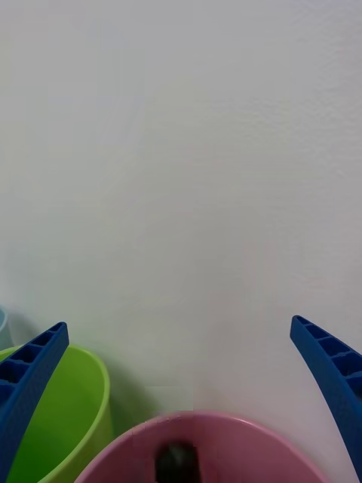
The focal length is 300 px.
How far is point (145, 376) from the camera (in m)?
0.300
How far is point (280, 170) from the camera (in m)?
0.177
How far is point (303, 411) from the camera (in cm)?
21.4
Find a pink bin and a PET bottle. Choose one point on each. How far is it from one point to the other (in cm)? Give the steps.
Pink bin: pixel (226, 445), depth ≈ 21.7 cm
PET bottle: pixel (178, 462), depth ≈ 21.5 cm
Gap across the image ≈ 3.7 cm
Depth gap = 21.7 - 21.5 = 0.2 cm
Total distance = √(gap across the image² + depth gap²) = √(3.7² + 0.2²) = 3.7 cm
